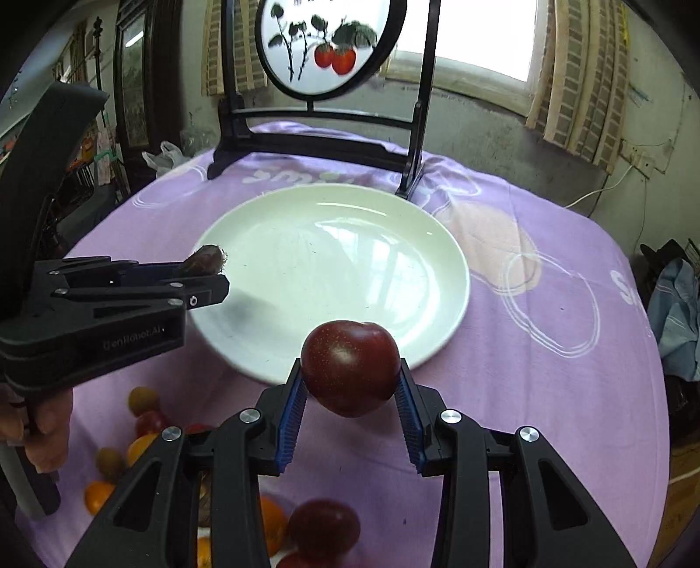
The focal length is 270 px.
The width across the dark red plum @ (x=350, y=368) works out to 1.5 inches.
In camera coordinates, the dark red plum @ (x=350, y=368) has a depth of 3.7 inches.
